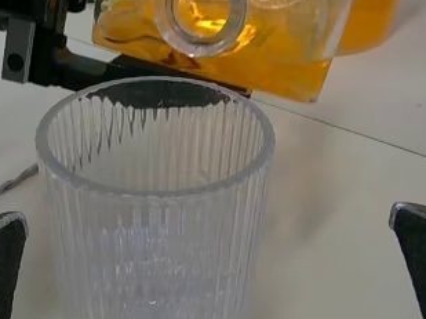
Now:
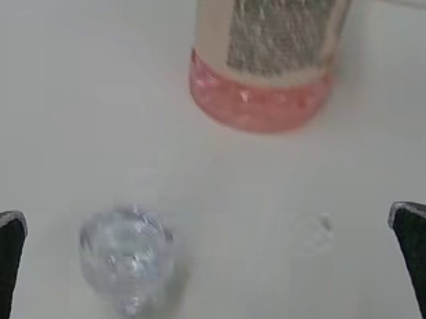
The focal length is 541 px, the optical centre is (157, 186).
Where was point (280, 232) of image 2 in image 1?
out of view
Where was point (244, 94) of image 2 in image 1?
out of view
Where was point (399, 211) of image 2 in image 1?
on the gripper
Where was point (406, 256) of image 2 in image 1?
on the gripper
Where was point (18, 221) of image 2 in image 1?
on the gripper
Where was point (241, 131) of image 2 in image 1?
out of view
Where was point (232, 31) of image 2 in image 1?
out of view
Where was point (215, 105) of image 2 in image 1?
out of view
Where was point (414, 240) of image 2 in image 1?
on the gripper
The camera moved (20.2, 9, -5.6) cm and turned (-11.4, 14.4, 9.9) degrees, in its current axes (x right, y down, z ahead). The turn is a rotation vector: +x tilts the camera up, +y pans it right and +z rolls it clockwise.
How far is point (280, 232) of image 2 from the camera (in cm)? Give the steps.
Match in image 1: out of view, so can't triangulate
Estimated depth ~ 19.2 cm
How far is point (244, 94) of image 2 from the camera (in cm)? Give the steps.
Match in image 1: out of view, so can't triangulate
Estimated depth ~ 22.1 cm
